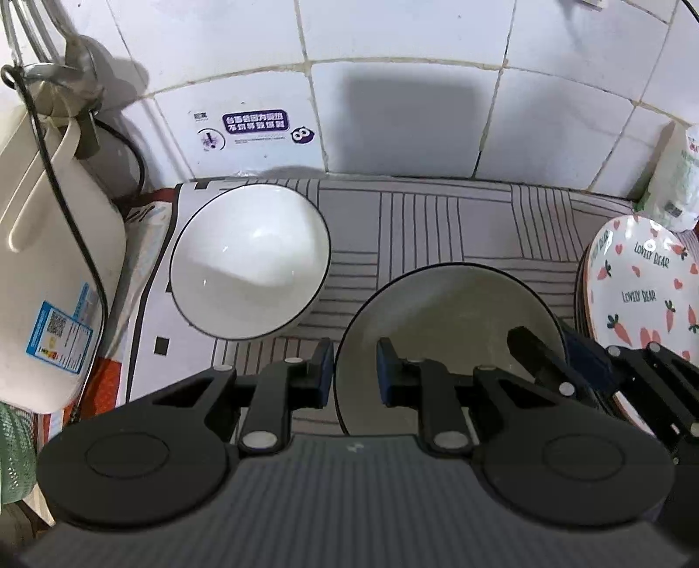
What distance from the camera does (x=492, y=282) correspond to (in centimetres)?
16.6

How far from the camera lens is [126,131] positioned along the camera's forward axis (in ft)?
0.84

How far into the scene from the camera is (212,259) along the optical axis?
0.24 meters

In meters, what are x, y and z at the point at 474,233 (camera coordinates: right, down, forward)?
(0.106, -0.034, 0.271)

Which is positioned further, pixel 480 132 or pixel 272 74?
pixel 480 132

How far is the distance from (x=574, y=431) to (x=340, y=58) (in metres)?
0.26

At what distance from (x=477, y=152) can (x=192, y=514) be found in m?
0.32

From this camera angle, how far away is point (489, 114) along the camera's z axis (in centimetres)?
24.2

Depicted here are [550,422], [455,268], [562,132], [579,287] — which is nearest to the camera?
[550,422]

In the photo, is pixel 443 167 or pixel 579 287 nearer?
pixel 579 287

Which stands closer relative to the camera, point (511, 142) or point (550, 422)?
point (550, 422)

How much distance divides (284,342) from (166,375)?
106mm

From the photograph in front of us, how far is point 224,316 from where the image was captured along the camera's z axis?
0.22 metres

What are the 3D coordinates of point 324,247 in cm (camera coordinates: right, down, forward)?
(-1.9, -1.7, 21.5)

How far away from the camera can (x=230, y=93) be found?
0.775 feet

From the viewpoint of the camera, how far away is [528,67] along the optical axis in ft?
0.64

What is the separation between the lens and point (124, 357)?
0.23 m

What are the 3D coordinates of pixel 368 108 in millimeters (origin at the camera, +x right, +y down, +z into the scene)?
(13, -138, 251)

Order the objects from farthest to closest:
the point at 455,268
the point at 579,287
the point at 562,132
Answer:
the point at 562,132 > the point at 579,287 > the point at 455,268

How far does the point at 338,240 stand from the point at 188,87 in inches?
7.65

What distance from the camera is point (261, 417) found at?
6.8 centimetres

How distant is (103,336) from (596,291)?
0.41m

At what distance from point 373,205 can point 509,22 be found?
199mm
